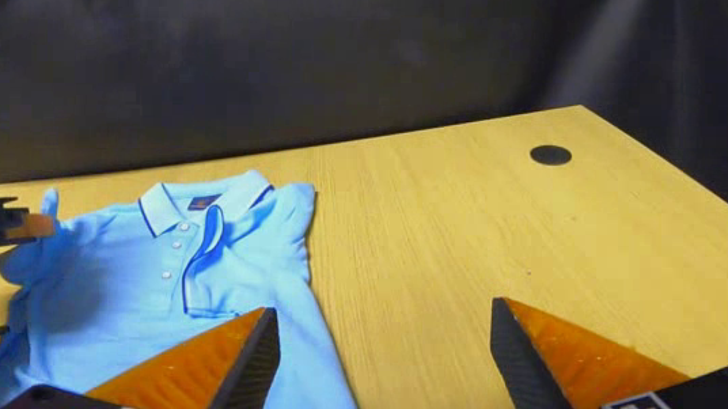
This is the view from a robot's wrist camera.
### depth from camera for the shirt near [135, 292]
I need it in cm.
That's 35.6 cm.

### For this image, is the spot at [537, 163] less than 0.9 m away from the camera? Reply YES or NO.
YES

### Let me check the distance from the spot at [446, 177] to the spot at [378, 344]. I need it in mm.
~257 mm

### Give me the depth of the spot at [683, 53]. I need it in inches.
Around 23.7 in.

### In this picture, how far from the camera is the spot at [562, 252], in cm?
Approximately 35.6 cm.

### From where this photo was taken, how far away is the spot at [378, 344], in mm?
Looks like 303 mm.

